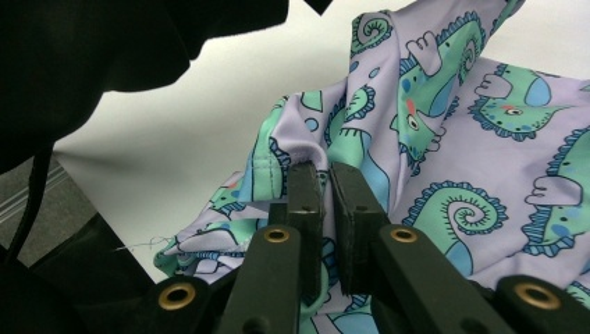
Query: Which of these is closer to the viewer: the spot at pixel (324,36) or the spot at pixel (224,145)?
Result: The spot at pixel (224,145).
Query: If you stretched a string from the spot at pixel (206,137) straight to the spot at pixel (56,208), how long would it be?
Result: About 1.071 metres.
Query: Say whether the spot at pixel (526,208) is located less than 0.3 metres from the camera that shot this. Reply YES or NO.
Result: YES.
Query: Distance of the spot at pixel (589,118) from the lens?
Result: About 0.189 metres.
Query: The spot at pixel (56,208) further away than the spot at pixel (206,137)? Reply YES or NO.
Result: YES.
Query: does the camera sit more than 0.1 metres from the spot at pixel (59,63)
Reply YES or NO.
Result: YES.
